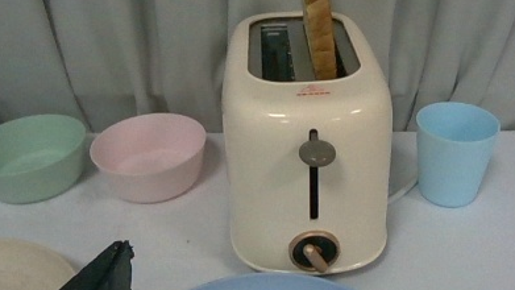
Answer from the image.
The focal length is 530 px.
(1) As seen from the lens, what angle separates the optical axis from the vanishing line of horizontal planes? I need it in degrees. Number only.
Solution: 33
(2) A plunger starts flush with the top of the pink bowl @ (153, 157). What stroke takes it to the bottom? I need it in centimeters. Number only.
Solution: 4
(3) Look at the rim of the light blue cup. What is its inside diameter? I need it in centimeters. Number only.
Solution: 7
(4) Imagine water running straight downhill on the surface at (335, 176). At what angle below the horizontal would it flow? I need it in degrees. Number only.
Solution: 88
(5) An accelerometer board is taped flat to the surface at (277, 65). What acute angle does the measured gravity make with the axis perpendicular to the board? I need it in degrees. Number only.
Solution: 7
